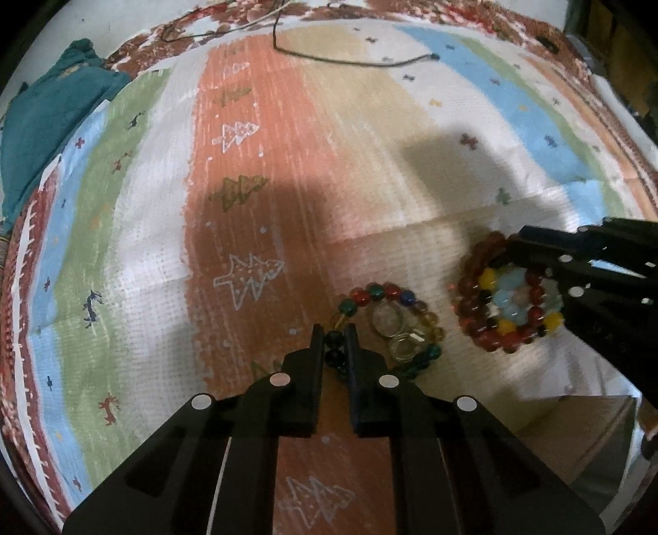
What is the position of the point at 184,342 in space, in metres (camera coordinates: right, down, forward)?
(-0.087, 0.041, 0.125)

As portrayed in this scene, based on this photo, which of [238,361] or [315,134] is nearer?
[238,361]

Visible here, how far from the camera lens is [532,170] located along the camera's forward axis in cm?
16.5

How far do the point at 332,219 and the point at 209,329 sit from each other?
0.320 feet

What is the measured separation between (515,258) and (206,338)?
18.9 cm

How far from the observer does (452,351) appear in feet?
0.42

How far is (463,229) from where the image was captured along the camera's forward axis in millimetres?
149

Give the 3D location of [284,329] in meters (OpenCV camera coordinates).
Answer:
(-0.026, 0.030, 0.129)

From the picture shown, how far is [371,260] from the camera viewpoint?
0.14 metres

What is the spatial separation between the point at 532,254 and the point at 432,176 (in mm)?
89

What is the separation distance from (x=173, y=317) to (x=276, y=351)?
0.07 m

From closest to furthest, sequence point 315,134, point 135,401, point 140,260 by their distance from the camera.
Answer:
1. point 135,401
2. point 140,260
3. point 315,134

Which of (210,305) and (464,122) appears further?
(464,122)

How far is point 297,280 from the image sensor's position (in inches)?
5.44

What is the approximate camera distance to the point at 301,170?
0.537 ft

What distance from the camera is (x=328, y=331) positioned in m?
0.12

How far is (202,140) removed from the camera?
177 mm

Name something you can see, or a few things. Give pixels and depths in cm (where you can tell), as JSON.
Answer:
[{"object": "black cable", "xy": [349, 63]}, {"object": "teal cloth", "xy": [53, 111]}, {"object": "striped patterned cloth", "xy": [287, 164], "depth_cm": 16.5}, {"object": "multicoloured bead bracelet", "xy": [390, 296]}]
